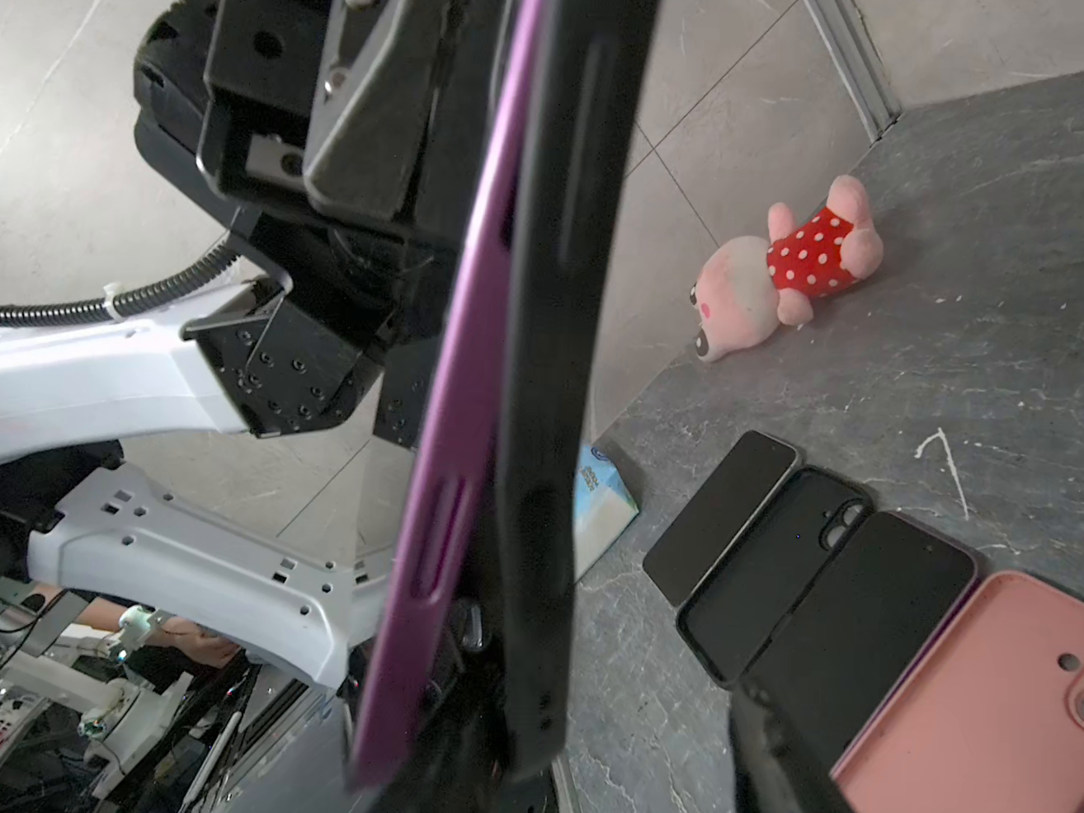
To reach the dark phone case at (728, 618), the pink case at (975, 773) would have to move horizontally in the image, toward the left.
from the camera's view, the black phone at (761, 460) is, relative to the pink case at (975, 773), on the left.
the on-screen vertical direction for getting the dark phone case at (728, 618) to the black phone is up
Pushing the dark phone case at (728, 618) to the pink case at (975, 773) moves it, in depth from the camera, closer
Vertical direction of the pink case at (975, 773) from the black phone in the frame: down
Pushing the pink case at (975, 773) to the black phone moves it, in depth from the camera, farther
